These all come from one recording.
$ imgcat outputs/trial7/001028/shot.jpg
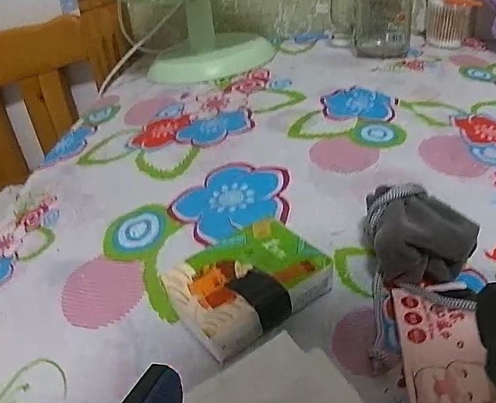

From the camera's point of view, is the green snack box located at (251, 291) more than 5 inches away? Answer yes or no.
yes
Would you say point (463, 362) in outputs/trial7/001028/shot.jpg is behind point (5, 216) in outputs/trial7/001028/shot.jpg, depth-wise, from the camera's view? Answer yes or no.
no
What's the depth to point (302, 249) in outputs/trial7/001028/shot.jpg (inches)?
The estimated depth of point (302, 249) in outputs/trial7/001028/shot.jpg from the camera is 8.2 inches.
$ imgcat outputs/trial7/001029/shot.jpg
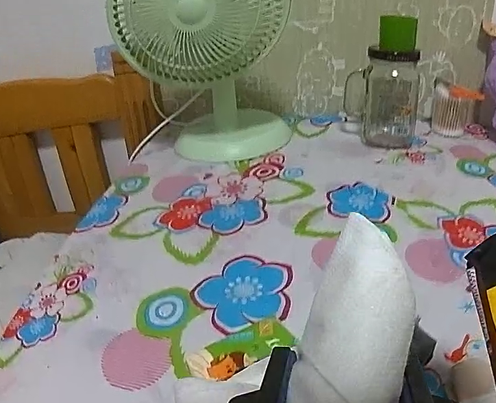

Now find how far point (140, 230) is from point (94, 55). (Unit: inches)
The actual distance between point (94, 55) and point (140, 230) is close to 17.1 inches.
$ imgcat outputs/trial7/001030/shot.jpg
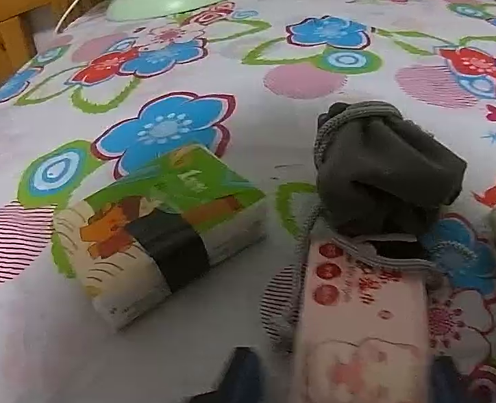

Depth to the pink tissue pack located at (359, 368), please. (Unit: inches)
The camera sees the pink tissue pack located at (359, 368) at a depth of 4.3 inches.
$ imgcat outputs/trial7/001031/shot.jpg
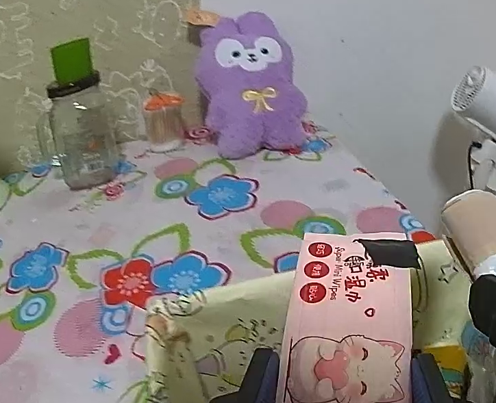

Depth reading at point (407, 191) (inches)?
Seen from the camera, point (407, 191) lies at a depth of 33.4 inches.
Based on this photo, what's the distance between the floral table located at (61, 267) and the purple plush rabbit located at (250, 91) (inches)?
Measured point to point, the floral table located at (61, 267) and the purple plush rabbit located at (250, 91) are 12.3 inches apart.
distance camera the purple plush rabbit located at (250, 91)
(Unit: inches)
The range from the camera to the purple plush rabbit located at (250, 91) is 21.3 inches.
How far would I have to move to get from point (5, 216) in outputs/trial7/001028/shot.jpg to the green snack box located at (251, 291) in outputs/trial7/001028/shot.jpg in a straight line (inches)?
The green snack box located at (251, 291) in outputs/trial7/001028/shot.jpg lies at a distance from point (5, 216) in outputs/trial7/001028/shot.jpg of about 10.5 inches.
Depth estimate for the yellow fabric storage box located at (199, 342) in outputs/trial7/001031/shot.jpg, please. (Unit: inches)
Seen from the camera, the yellow fabric storage box located at (199, 342) in outputs/trial7/001031/shot.jpg lies at a depth of 8.0 inches.
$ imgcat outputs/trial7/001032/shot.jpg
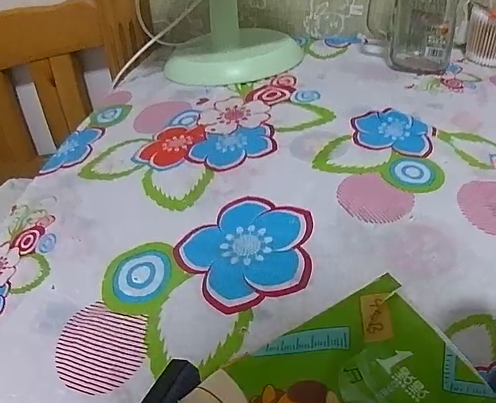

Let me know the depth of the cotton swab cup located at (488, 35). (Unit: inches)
In this image, the depth of the cotton swab cup located at (488, 35) is roughly 18.2 inches.
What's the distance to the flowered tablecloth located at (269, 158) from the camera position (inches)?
Along the camera's viewing axis, the flowered tablecloth located at (269, 158) is 13.1 inches out.
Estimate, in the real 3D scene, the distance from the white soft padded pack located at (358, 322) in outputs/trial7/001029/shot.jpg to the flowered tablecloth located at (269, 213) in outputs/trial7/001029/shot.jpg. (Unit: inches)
In the real scene, the white soft padded pack located at (358, 322) in outputs/trial7/001029/shot.jpg and the flowered tablecloth located at (269, 213) in outputs/trial7/001029/shot.jpg are separated by 14.2 inches, point to point.
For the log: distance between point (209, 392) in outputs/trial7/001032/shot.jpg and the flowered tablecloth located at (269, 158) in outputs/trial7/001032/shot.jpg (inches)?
In the real scene, point (209, 392) in outputs/trial7/001032/shot.jpg and the flowered tablecloth located at (269, 158) in outputs/trial7/001032/shot.jpg are separated by 9.8 inches, point to point.
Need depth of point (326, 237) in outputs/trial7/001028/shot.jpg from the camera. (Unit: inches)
The range from the camera to point (326, 237) in outputs/trial7/001028/shot.jpg is 9.7 inches.
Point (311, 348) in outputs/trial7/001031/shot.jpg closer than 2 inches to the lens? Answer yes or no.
no
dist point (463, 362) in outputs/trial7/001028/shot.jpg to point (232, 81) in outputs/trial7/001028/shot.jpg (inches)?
Going straight from point (463, 362) in outputs/trial7/001028/shot.jpg to point (232, 81) in outputs/trial7/001028/shot.jpg covers 16.4 inches.
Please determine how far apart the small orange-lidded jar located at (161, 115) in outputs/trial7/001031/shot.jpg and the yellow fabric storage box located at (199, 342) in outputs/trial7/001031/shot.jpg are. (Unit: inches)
In the real scene, the small orange-lidded jar located at (161, 115) in outputs/trial7/001031/shot.jpg and the yellow fabric storage box located at (199, 342) in outputs/trial7/001031/shot.jpg are separated by 16.8 inches, point to point.
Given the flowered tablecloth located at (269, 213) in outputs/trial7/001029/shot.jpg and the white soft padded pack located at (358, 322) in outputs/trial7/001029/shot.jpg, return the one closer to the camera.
Comparing the flowered tablecloth located at (269, 213) in outputs/trial7/001029/shot.jpg with the white soft padded pack located at (358, 322) in outputs/trial7/001029/shot.jpg, the nearer to the camera is the white soft padded pack.
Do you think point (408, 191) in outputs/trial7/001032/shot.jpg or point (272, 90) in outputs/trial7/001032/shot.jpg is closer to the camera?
In the depth comparison of point (408, 191) in outputs/trial7/001032/shot.jpg and point (272, 90) in outputs/trial7/001032/shot.jpg, the closer one is point (408, 191) in outputs/trial7/001032/shot.jpg.
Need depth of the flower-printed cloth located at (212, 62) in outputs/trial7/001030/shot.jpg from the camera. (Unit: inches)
The distance from the camera to the flower-printed cloth located at (212, 62) in outputs/trial7/001030/shot.jpg is 12.1 inches.
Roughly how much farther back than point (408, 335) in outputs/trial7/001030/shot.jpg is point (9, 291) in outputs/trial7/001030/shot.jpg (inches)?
The range offset of point (9, 291) in outputs/trial7/001030/shot.jpg beyond point (408, 335) in outputs/trial7/001030/shot.jpg is 1.9 inches.
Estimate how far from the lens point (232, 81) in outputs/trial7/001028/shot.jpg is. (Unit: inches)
The camera sees point (232, 81) in outputs/trial7/001028/shot.jpg at a depth of 19.4 inches.
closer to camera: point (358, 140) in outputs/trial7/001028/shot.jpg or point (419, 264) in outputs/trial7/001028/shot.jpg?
Weighing point (358, 140) in outputs/trial7/001028/shot.jpg against point (419, 264) in outputs/trial7/001028/shot.jpg for camera distance, the nearer is point (419, 264) in outputs/trial7/001028/shot.jpg.
